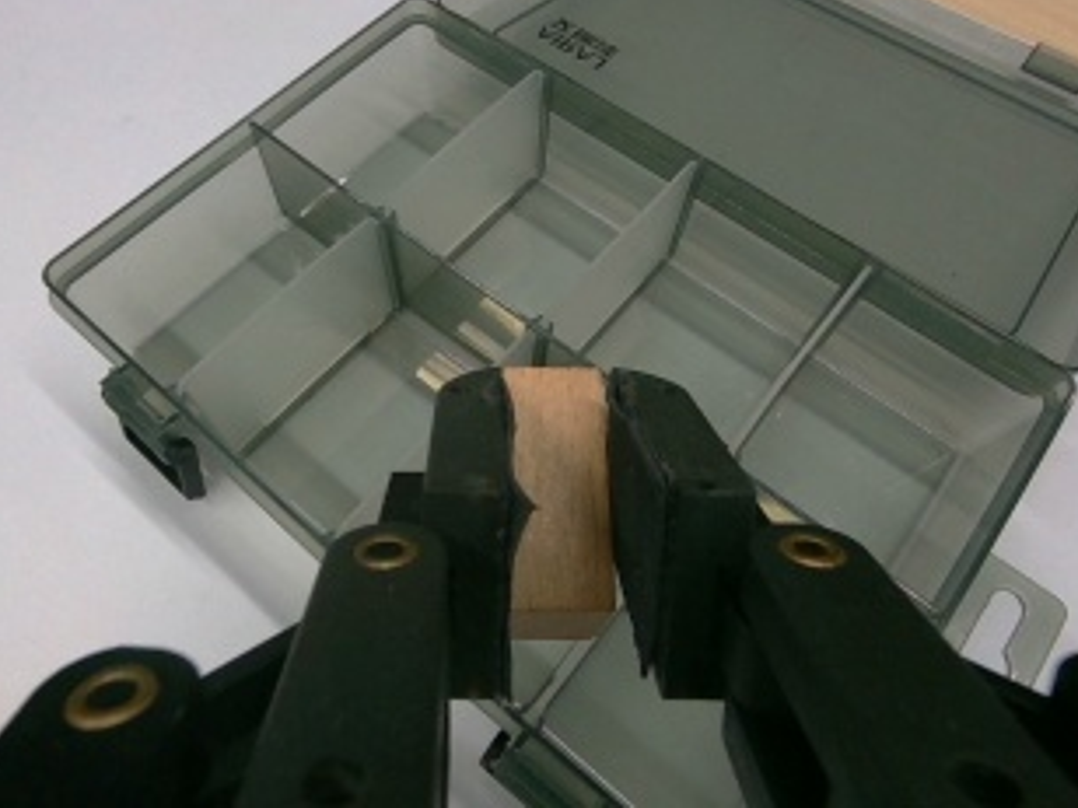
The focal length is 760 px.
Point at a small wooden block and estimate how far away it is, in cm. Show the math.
Pixel: (561, 606)
Edges: (556, 367), (564, 636)
Apparent size = sqrt((564 - 556)^2 + (636 - 367)^2) = 269 px
Physical size ≈ 3.4 cm
Depth = focal length * physical size / apparent size = 760 * 3.4 / 269 = 9.6 cm
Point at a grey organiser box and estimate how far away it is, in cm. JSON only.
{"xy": [726, 180], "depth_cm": 18.6}
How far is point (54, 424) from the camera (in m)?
0.201
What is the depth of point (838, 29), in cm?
26.1
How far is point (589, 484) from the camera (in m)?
0.095
